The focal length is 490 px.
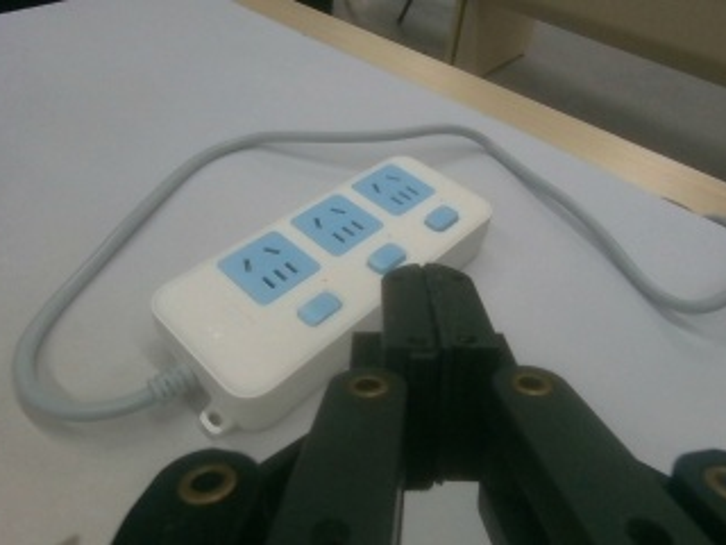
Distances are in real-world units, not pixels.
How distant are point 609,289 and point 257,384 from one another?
0.196m

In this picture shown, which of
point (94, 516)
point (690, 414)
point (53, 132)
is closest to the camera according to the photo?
point (94, 516)

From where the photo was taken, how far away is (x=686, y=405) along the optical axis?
8.69 inches

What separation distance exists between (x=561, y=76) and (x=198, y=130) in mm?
2132

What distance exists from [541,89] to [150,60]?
1.910m

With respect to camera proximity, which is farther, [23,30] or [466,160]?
[23,30]

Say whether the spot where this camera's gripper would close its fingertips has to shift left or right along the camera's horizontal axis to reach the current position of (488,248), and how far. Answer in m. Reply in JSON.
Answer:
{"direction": "right", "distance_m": 0.061}

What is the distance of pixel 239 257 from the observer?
0.224 m

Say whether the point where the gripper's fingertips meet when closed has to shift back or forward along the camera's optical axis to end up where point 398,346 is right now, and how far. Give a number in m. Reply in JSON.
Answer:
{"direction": "back", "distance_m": 0.029}

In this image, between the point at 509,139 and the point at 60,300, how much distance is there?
0.305m

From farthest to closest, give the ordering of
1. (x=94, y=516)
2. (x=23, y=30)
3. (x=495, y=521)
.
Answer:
(x=23, y=30) → (x=94, y=516) → (x=495, y=521)

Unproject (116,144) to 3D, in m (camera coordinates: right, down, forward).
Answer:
(-0.162, -0.084, 0.328)

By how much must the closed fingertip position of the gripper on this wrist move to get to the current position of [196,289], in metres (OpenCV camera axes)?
(-0.082, 0.001, 0.098)

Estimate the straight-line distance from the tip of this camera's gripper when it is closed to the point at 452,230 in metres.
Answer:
0.143

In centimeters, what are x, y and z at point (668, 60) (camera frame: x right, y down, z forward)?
(89.5, -62.2, 140.7)

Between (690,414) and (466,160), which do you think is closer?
(690,414)

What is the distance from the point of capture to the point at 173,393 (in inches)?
7.61

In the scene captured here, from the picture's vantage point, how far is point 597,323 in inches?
9.87

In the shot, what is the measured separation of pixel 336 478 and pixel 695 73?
174.4 cm

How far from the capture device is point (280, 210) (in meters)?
0.294

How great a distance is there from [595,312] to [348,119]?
22.1 centimetres

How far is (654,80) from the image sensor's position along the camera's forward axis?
212.3cm

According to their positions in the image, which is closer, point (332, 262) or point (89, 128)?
point (332, 262)

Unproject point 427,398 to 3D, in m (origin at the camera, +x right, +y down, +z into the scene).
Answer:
(0.011, 0.021, 0.082)

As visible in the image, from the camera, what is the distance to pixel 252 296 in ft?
0.685

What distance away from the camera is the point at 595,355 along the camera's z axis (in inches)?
9.31

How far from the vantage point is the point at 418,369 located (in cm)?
8.1
